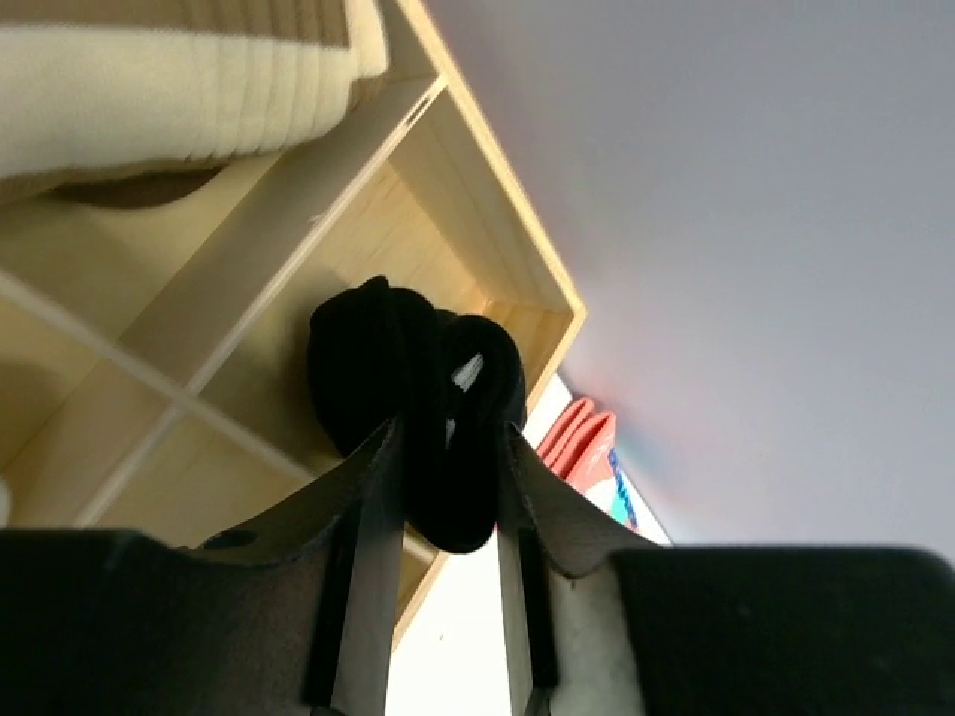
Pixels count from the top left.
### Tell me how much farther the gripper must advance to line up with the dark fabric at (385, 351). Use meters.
0.018 meters.

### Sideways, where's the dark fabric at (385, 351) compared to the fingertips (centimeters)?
Left 1.8 centimeters.

